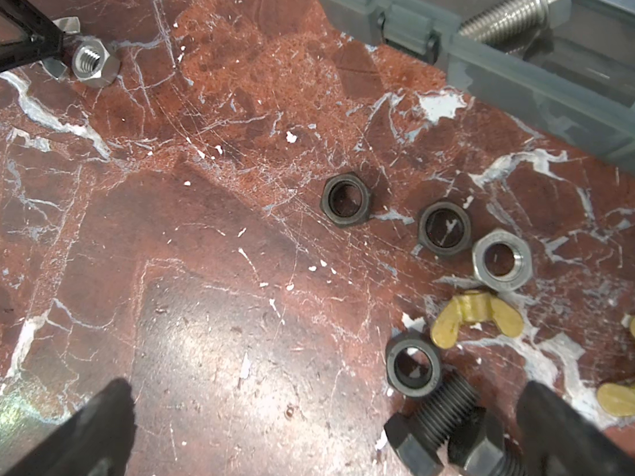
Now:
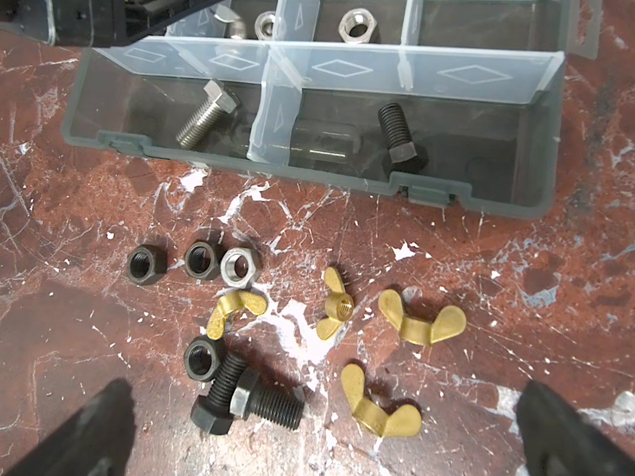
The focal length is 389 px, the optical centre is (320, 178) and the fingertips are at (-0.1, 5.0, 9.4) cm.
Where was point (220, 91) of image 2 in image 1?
out of view
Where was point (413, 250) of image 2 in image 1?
out of view
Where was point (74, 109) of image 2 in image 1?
out of view
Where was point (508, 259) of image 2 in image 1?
out of view
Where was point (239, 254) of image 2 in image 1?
[503, 241]
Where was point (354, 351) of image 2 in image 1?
out of view
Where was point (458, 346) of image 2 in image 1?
out of view
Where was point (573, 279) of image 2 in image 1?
out of view
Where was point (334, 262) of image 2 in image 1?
out of view
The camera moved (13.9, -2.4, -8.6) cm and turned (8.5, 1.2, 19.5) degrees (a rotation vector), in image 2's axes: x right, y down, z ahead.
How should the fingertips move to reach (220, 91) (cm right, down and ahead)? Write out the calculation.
Same point in image 1: out of view, so can't triangulate
Depth by eye ≈ 26.1 cm
Right of the camera ≈ -6.7 cm
Down from the camera ≈ -5.4 cm
Offset = (right, down, depth) − fingertips = (-6.7, -5.4, 26.1) − (-0.1, 5.0, 9.4) = (-6.6, -10.4, 16.7) cm
Would closing now pinch that exact spot? no
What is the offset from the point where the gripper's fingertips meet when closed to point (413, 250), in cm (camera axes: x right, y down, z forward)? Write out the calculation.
Same point in image 1: out of view, so can't triangulate
Depth by eye ≈ 23.4 cm
Right of the camera ≈ 5.6 cm
Down from the camera ≈ 4.0 cm
Offset = (right, down, depth) − fingertips = (5.6, 4.0, 23.4) − (-0.1, 5.0, 9.4) = (5.7, -1.0, 14.0) cm
Would closing now pinch that exact spot? no
